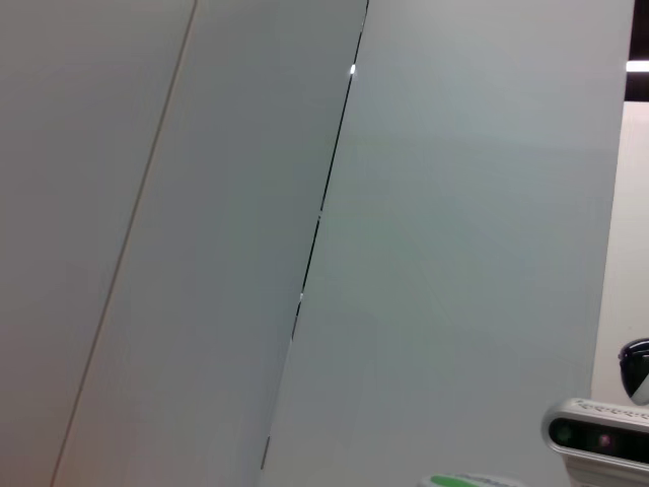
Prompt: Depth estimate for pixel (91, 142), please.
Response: It's 487 millimeters away.

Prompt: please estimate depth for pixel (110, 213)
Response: Depth: 516 millimeters.

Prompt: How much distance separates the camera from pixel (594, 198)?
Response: It's roughly 831 millimeters from the lens.

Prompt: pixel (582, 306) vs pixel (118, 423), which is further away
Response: Pixel (582, 306) is deeper.

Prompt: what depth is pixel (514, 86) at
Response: About 902 millimeters from the camera.

